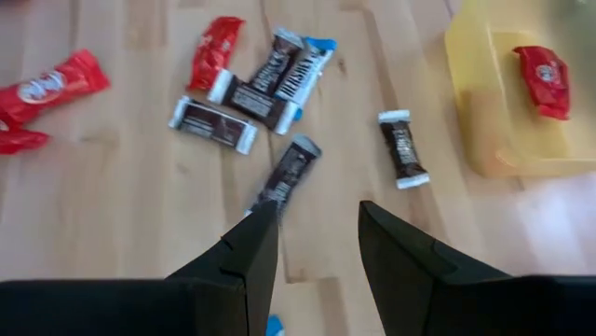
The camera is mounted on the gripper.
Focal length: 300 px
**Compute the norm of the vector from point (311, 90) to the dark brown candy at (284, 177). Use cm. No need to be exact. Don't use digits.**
nine centimetres

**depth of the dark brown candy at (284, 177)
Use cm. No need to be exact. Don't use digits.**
twenty-six centimetres

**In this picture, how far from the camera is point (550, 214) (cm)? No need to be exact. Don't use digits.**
twenty-eight centimetres

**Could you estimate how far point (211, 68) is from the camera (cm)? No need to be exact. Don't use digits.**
twenty-eight centimetres

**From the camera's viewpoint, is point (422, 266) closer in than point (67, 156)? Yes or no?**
yes

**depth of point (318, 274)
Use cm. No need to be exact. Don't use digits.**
twenty-five centimetres

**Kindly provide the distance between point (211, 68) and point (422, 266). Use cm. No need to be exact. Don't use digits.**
twenty-six centimetres

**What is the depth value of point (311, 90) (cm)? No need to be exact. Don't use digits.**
twenty-nine centimetres

